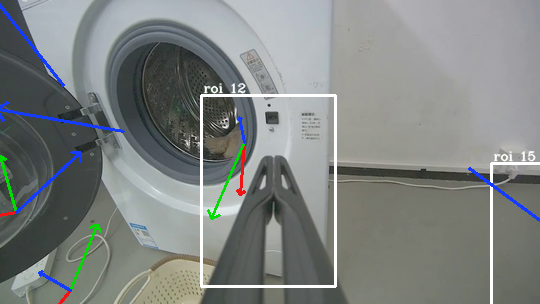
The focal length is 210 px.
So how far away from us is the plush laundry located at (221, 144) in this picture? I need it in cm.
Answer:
66.7 cm
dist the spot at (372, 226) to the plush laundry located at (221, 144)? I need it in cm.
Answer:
58.6 cm
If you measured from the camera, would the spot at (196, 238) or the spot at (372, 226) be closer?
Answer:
The spot at (196, 238)
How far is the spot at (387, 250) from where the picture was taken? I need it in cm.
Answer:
62.7 cm
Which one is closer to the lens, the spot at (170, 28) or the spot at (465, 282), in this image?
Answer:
The spot at (170, 28)
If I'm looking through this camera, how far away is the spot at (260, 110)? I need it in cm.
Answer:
36.5 cm
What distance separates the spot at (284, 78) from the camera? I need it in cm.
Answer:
30.8 cm
